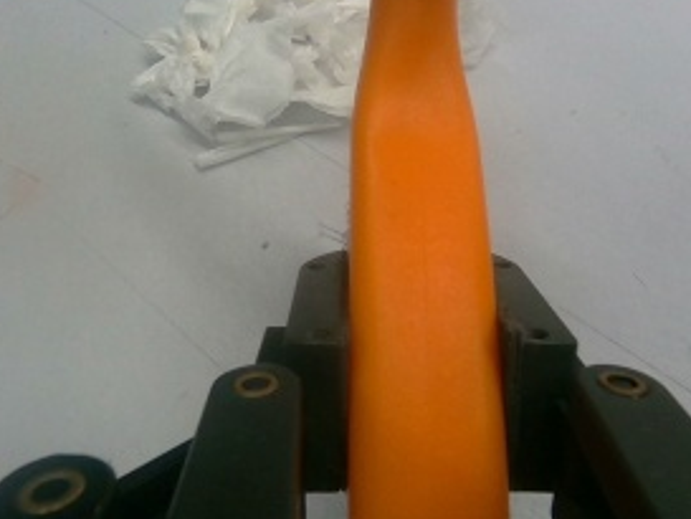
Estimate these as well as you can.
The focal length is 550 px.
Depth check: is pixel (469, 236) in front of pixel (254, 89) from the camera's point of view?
yes
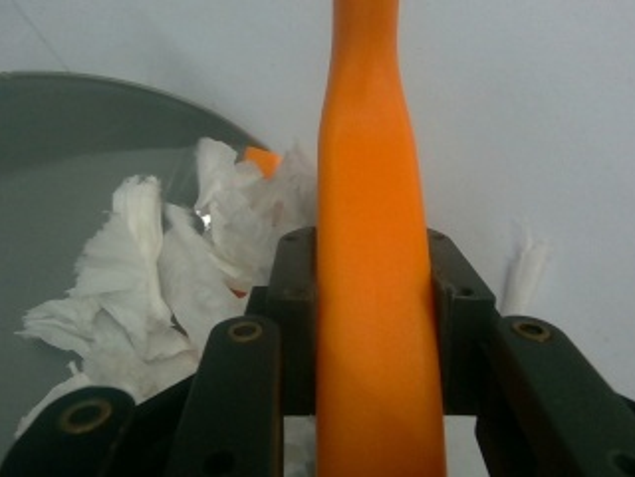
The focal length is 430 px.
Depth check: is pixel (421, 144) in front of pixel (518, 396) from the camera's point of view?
no
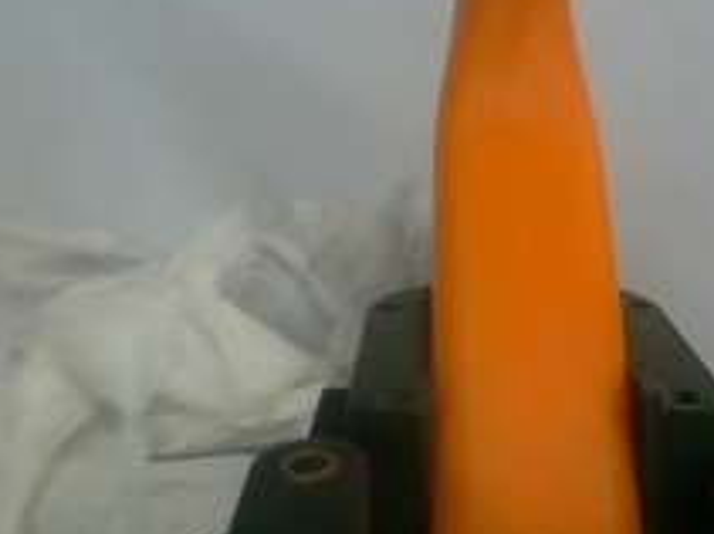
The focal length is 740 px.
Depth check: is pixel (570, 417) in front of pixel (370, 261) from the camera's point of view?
yes
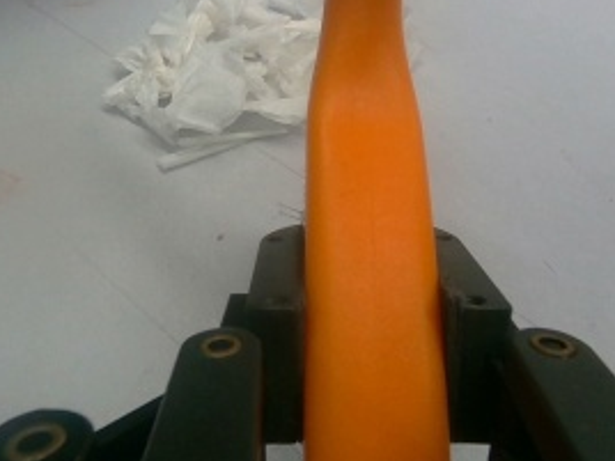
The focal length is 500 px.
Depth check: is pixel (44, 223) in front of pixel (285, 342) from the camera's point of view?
no
